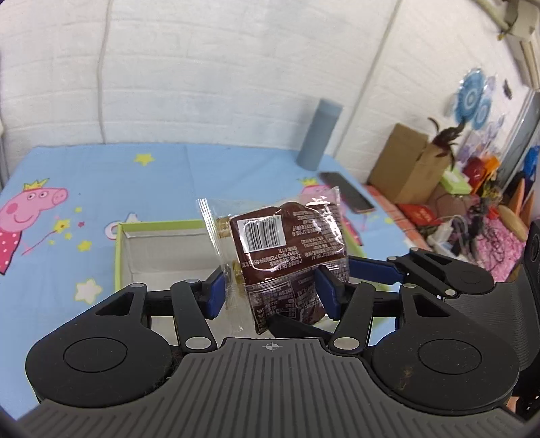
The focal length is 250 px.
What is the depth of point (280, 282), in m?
0.140
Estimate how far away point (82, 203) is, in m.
0.333
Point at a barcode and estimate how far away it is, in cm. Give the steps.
Location: (259, 233)
Edges: (258, 217), (264, 249)
Size in pixels = √((264 − 258)² + (249 − 217)²) = 33 px
True size ≈ 1.8 cm
Depth = focal length × true size ÷ size in pixels = 250 × 1.8 ÷ 33 = 13.6 cm
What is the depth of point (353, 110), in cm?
69.5
